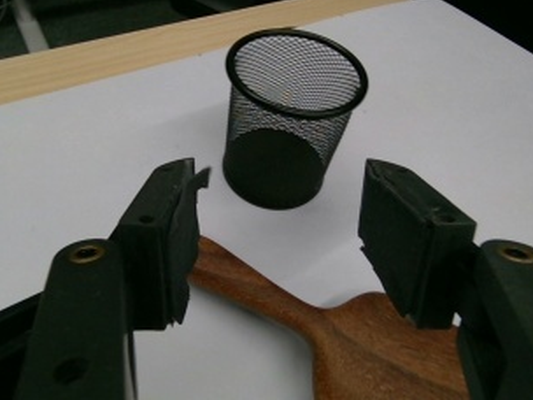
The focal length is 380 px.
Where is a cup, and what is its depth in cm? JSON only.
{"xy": [295, 74], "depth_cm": 27.3}
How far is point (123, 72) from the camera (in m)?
0.398
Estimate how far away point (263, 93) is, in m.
0.272
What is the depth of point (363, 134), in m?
0.356
